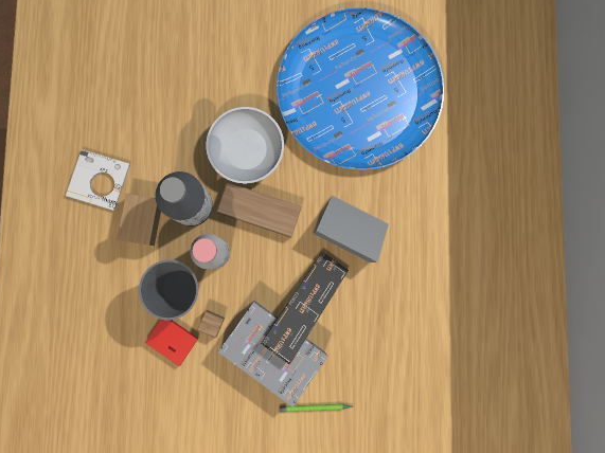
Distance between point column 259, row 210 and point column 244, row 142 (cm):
10.9
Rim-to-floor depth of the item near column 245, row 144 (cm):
3.0
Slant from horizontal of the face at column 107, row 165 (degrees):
0
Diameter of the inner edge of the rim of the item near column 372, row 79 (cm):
24.8
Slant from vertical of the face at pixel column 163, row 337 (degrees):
90
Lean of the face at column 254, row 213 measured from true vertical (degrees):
90
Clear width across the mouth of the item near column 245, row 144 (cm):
10.8
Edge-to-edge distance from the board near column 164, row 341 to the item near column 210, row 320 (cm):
1.2
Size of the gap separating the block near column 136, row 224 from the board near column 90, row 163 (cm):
1.8
